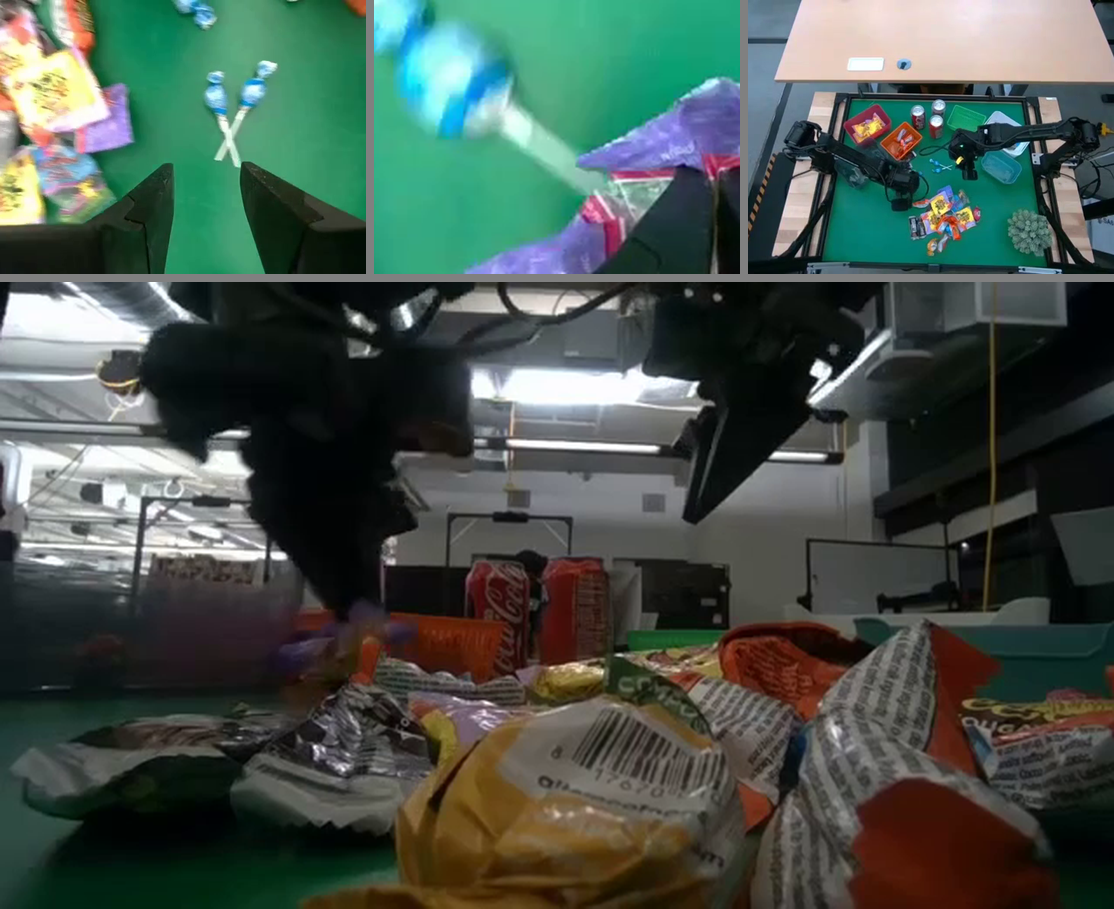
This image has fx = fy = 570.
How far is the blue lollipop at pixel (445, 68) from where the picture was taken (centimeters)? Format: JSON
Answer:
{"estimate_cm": 13.0}
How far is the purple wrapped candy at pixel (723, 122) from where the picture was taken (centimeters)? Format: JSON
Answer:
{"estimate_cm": 10.1}
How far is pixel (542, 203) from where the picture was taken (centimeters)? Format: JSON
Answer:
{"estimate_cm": 14.5}
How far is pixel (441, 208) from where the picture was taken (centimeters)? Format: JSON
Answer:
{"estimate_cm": 14.9}
